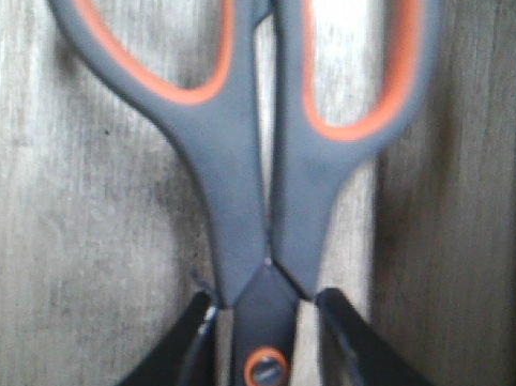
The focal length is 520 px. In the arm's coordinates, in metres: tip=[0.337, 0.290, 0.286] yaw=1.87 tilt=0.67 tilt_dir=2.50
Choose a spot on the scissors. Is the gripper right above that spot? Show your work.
Scissors: at (267, 260)
Where the gripper would land: (278, 327)
Gap right in the image ≈ -0.005 m
Gap up in the image ≈ 0.016 m
Image right, in the arm's axes = (cos(yaw), sin(yaw)) = (cos(1.87), sin(1.87)) = (-0.295, 0.956)
Image up, in the arm's axes = (-sin(yaw), cos(yaw)) = (-0.956, -0.295)
Move = gap right × image right + gap up × image up = -0.005 × (-0.295, 0.956) + 0.016 × (-0.956, -0.295) = (-0.014, -0.009) m
New position = tip + move = (0.337, 0.290) + (-0.014, -0.009) = (0.323, 0.281) m
Distance to move = √((-0.014)² + (-0.009)²) = 0.017 m
Lined up (within 0.02 m)? 0.017 < 0.02, so yes
